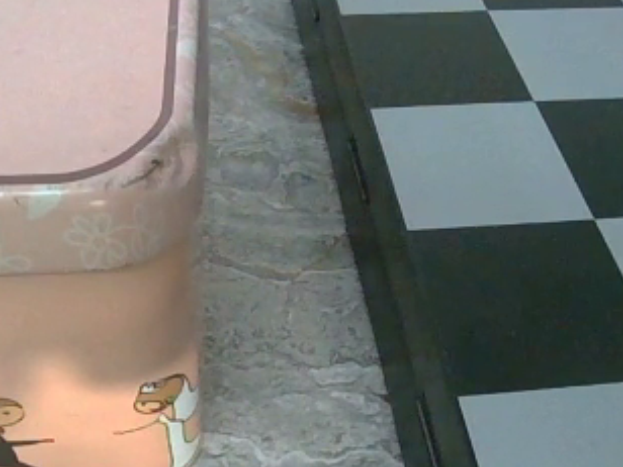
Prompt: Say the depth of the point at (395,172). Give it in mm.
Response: 173 millimeters

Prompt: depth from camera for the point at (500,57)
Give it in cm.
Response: 20.7 centimeters

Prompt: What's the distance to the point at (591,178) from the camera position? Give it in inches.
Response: 6.9 inches

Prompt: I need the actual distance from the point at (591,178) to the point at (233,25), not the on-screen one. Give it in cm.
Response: 15.2 centimeters

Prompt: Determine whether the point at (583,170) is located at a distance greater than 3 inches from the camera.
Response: Yes

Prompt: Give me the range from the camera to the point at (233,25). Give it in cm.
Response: 28.4 centimeters

